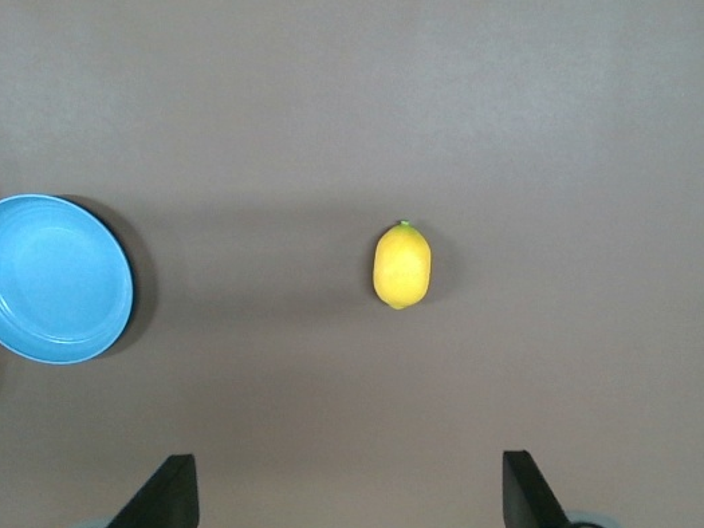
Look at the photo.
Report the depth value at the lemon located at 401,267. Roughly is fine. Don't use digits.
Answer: five hundred twenty-two millimetres
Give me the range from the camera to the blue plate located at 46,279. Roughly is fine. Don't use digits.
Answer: six hundred twenty-three millimetres
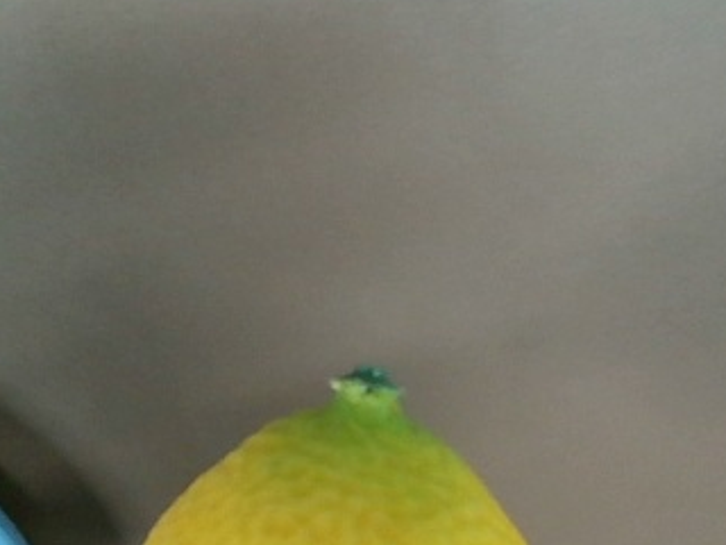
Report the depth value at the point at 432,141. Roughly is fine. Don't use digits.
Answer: two hundred fifty-six millimetres
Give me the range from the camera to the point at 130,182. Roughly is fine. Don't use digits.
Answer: two hundred sixty-two millimetres
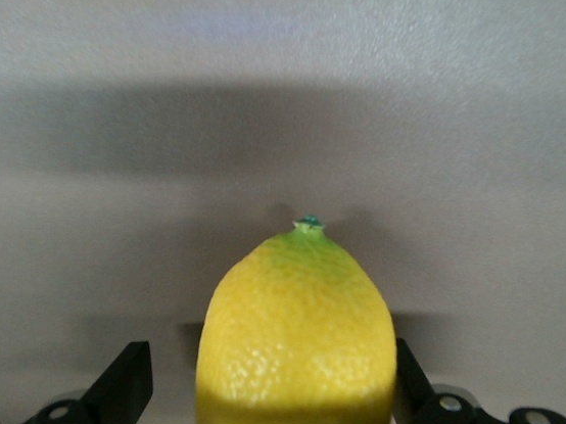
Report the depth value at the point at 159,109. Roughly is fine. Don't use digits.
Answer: one hundred thirty-four millimetres
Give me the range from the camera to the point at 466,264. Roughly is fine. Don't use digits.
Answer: one hundred forty-four millimetres
